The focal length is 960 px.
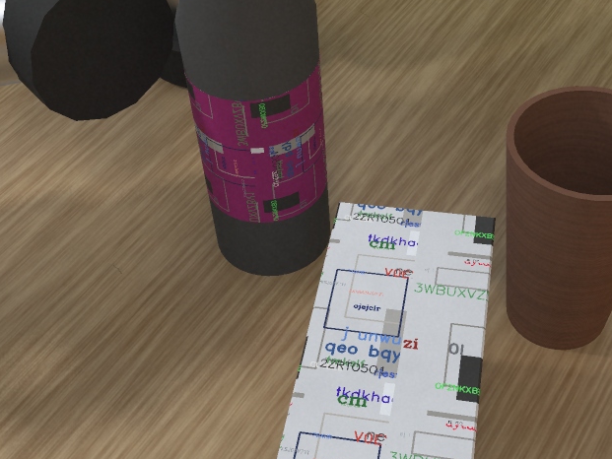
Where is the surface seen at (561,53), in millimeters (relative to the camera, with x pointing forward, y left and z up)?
(592, -157, 109)

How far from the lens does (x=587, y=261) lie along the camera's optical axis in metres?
0.388

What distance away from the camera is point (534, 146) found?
16.28 inches

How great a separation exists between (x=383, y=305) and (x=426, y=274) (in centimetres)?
2.1

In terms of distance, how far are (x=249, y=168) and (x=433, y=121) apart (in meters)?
0.165

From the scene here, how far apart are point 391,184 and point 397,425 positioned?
0.758ft

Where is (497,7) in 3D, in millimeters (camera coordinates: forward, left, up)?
(628, -125, 146)

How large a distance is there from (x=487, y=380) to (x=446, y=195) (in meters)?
0.118

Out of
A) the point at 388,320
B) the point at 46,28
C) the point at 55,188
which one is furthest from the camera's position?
the point at 55,188

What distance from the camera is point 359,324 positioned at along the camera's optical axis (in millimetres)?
340

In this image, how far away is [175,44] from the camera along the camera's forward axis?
56.6cm

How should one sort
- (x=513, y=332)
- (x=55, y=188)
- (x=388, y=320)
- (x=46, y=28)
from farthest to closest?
(x=55, y=188) → (x=513, y=332) → (x=46, y=28) → (x=388, y=320)

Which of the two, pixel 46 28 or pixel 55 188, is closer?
pixel 46 28

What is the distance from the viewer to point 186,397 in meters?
0.440

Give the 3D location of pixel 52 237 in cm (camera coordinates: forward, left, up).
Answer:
(51.3, 13.5, -0.4)

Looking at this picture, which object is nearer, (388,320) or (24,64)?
(388,320)

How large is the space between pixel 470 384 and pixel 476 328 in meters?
0.023

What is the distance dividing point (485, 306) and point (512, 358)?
0.112 metres

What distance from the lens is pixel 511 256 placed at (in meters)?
0.420

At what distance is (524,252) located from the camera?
1.328 ft

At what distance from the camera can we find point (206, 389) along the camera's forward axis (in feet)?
1.452

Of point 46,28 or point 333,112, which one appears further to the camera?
point 333,112

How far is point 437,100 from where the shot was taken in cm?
56.9
